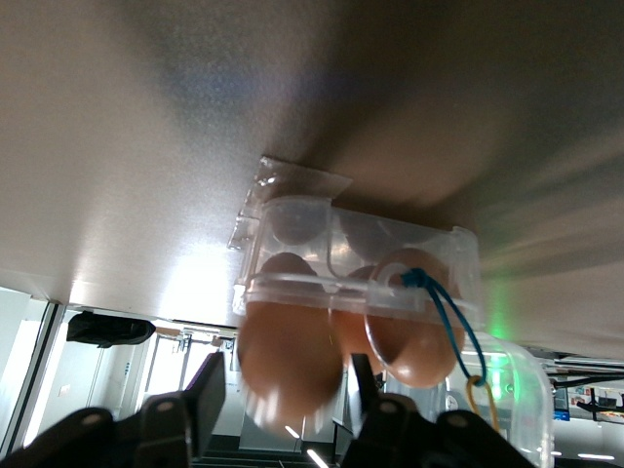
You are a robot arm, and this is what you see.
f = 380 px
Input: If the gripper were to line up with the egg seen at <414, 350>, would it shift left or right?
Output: right
